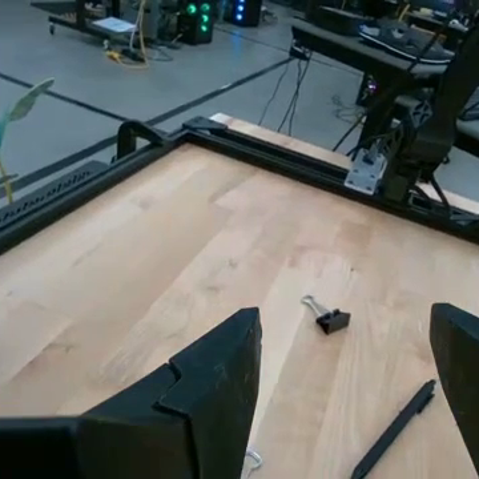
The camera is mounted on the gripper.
### In a straight line, how far is the black clip at (330, 318) from the fingertips? Use centimeters.
Estimated at 34.3 centimeters.

### Which way is the black pen at (393, 426), left or right of the gripper jaws?
Confirmed: right.

### Forward distance along the gripper's axis, fingertips to the black pen at (393, 426)? Use centimeters.
19.3 centimeters in the pointing direction.

### Vertically, in the gripper's view, how far is the black pen at (393, 426) from the jaws' center line? Use centimeters.
Offset is 21.4 centimeters down.

